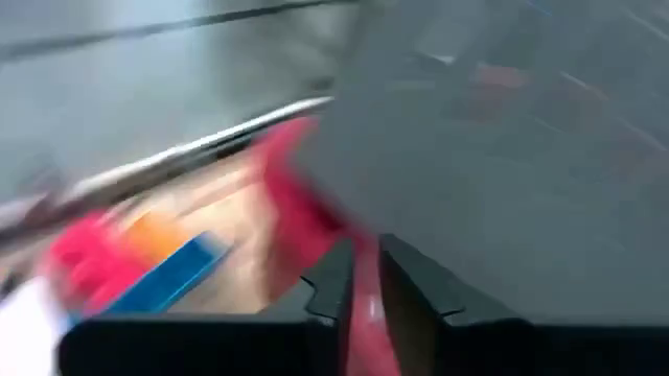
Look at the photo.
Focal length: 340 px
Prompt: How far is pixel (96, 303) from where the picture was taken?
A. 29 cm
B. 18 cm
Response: A

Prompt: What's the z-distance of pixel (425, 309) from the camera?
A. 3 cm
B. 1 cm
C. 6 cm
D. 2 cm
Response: C

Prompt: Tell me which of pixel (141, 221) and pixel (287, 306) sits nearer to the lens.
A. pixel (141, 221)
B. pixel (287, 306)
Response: B

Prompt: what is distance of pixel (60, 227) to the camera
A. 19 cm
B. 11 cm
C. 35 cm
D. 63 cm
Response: C

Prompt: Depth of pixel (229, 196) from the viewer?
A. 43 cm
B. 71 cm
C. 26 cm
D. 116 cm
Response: A

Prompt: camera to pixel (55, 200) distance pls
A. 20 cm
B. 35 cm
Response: B

